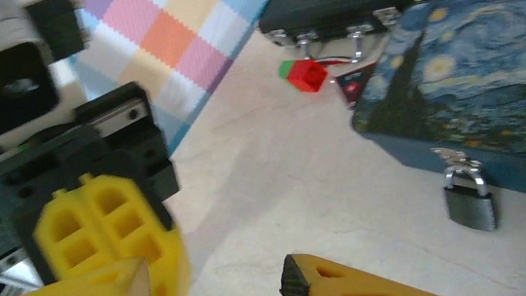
**Question:** How far apart sideways are the gripper tips and the padlock at (x=473, y=208), and in what direction? Answer in centimetres.
**Answer:** Right: 18.3 centimeters

**Question:** What is the depth gap between the gripper fingertips and the padlock at (x=473, y=208), along the approach direction only? Answer in centimetres.
**Answer:** 14.9 centimeters

